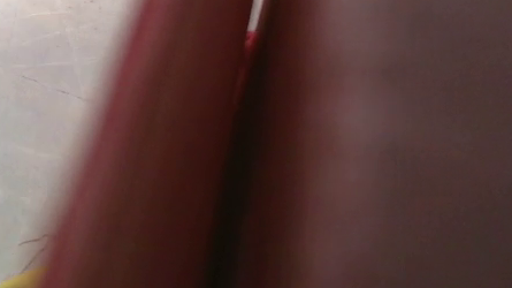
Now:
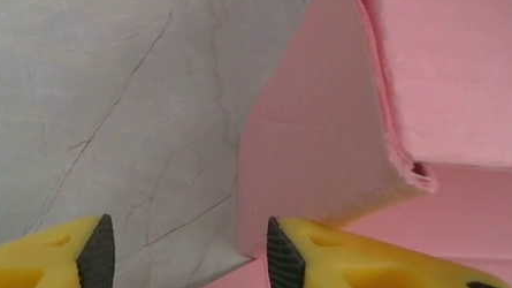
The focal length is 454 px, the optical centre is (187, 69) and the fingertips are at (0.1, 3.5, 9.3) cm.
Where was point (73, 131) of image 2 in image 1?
[34, 216]
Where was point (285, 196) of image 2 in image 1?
out of view
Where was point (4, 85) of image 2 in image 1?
out of view
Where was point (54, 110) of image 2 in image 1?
[17, 177]
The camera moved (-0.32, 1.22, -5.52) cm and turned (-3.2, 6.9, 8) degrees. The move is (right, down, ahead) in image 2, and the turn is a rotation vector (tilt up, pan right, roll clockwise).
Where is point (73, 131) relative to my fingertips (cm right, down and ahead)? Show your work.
Match in image 1: (34, 216)
Lens distortion: small
Without the rotation = (34, 216) rotated by (3.2, -6.9, -8) degrees = (-5, 219)
Disparity in y = 219 - 131 = 88 px
Pixels from centre = 219 - 69 = 150 px
Depth = (focal length * move down - pixels from centre * move ahead) / disparity = (454 * 1.22 - 150 * (-5.52)) / 88 = (553.88 - (-828)) / 88 = 1381.88 / 88 = 15.7 cm
Right of the camera = (x - centre x) * depth / focal length = (73 - 187) * 15.7 / 454 = -3.9 cm
Down from the camera = (y - centre y) * depth / focal length = (131 - 69) * 15.7 / 454 = 2.1 cm
From the fingertips = (right, down, depth) - fingertips = (-3.9, 2.1, 15.7) - (0.1, 3.5, 9.3) = (-4.0, -1.4, 6.4) cm
Is that point where the fingertips would close? no
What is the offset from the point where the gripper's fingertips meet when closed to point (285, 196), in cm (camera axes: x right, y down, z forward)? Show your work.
Match in image 1: out of view, so can't triangulate
Estimated depth ~ 10.2 cm
Right of the camera = (x - centre x) * depth / focal length = (285 - 187) * 10.2 / 454 = 2.2 cm
Down from the camera = (y - centre y) * depth / focal length = (196 - 69) * 10.2 / 454 = 2.9 cm
From the fingertips = (right, down, depth) - fingertips = (2.2, 2.9, 10.2) - (0.1, 3.5, 9.3) = (2.1, -0.6, 0.9) cm
Is that point where the fingertips would close? maybe
